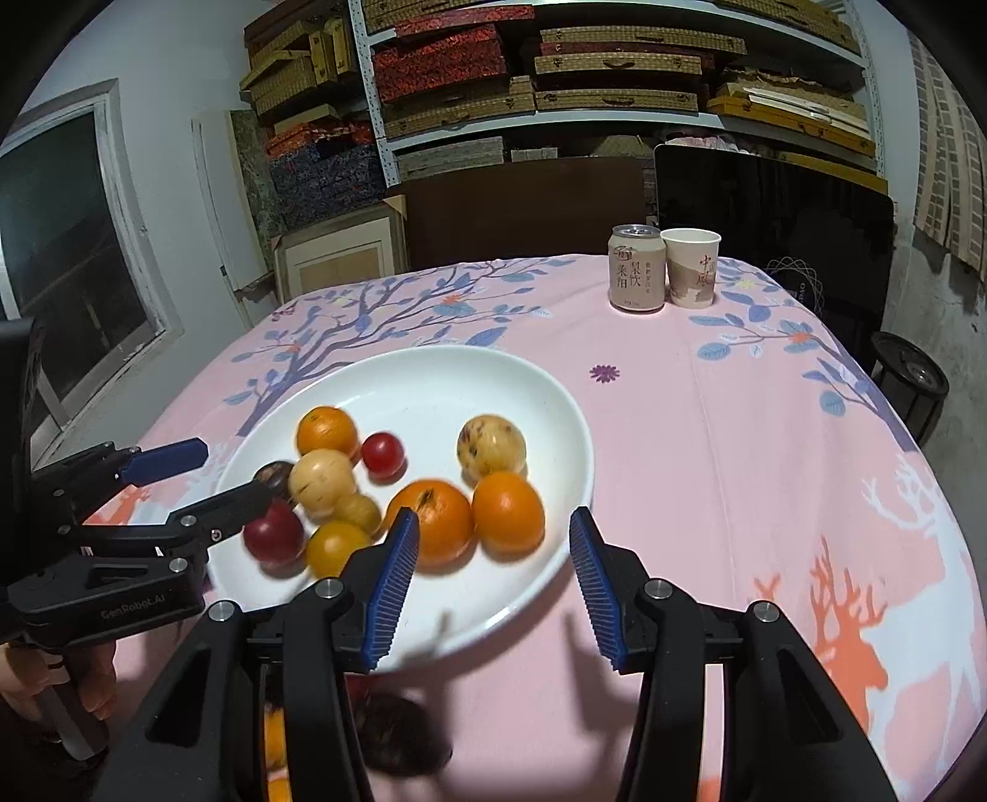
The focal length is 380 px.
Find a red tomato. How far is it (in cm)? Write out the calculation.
Position in the image: (382, 452)
Opposite edges: (374, 434), (392, 478)
Apparent size = √((392 − 374)² + (478 − 434)²) = 48 px
True size ≈ 3.1 cm
Distance = focal length × true size / apparent size = 380 × 3.1 / 48 = 24.5 cm
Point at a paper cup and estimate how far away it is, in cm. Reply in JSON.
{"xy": [694, 248], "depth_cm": 33.3}
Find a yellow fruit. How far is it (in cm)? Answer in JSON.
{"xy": [334, 541], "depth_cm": 17.0}
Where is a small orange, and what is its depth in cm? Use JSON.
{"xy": [327, 427], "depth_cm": 24.0}
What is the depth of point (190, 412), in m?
0.375
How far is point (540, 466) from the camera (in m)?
0.228
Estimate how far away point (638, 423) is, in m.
0.261
